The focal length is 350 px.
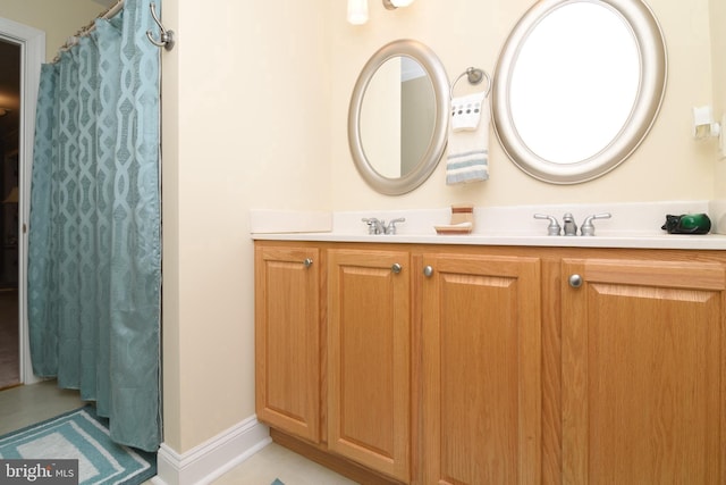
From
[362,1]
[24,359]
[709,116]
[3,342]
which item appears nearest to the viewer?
[709,116]

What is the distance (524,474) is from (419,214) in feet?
3.49

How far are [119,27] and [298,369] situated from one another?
5.46ft

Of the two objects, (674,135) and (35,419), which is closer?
(674,135)

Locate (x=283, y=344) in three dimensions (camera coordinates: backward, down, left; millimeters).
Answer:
(-1420, 419, 328)

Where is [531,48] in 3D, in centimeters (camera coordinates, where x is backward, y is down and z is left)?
(-138, -77, -67)

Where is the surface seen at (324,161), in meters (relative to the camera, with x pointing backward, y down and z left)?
(-1.92, -0.45, 0.21)

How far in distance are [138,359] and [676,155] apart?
6.70 feet

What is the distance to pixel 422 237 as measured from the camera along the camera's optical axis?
108 centimetres

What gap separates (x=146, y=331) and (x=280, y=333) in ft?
1.64

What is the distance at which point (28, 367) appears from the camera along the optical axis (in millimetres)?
2104

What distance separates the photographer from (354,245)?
123cm

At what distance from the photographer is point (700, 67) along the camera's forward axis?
43.9 inches

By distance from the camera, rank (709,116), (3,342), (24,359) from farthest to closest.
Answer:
(3,342), (24,359), (709,116)

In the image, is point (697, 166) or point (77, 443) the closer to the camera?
point (697, 166)

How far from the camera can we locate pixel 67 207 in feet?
6.11

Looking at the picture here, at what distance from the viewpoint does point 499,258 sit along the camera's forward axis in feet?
3.15

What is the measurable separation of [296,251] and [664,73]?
1425 mm

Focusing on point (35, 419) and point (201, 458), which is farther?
point (35, 419)

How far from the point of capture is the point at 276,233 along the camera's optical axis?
1619 mm

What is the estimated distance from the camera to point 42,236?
2047mm

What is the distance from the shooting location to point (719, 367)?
731 mm

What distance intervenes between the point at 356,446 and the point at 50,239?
7.01ft
